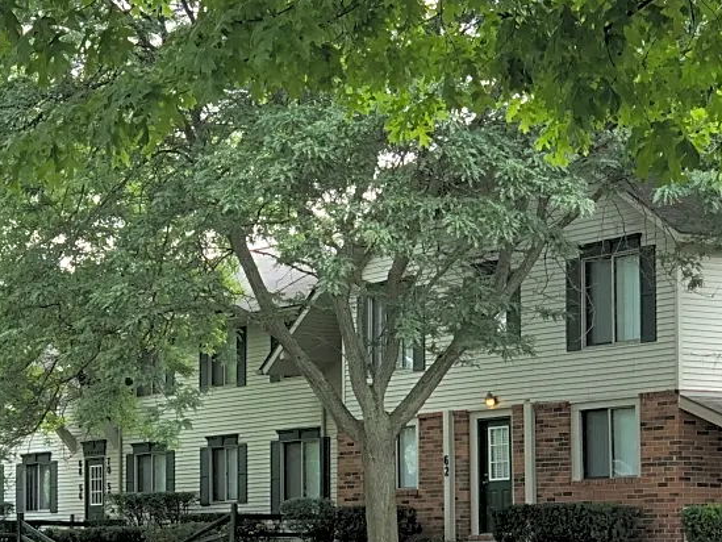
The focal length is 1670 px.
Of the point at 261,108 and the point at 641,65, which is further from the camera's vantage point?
the point at 261,108

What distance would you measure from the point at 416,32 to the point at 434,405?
24745 mm

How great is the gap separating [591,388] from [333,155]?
10465 mm

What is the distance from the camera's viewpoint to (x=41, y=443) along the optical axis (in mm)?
47815

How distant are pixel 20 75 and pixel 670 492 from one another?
13.0 metres

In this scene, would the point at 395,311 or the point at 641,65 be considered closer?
the point at 641,65

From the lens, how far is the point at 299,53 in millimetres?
7613

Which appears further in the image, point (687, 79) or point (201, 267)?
point (201, 267)

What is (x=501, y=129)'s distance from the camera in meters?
23.2

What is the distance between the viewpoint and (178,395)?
30.5m

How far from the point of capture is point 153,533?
39.6m

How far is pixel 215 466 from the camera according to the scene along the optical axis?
4114 centimetres

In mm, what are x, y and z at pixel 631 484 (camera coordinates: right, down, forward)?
(4664, 3696, 29245)

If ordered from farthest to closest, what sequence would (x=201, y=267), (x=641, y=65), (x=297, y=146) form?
(x=201, y=267) > (x=297, y=146) > (x=641, y=65)

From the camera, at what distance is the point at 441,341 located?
31.4 m

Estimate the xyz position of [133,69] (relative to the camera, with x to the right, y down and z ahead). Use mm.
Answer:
(-1206, -1073, 8828)

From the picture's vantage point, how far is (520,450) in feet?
103

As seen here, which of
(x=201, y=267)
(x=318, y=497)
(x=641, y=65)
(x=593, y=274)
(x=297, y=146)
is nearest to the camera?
(x=641, y=65)

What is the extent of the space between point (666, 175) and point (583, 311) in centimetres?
2202

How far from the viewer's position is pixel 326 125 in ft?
70.6

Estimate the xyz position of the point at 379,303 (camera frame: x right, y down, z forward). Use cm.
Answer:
(28, 50, 2586)

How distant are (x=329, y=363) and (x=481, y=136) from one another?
49.2 ft

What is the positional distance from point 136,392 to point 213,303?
12.8 metres
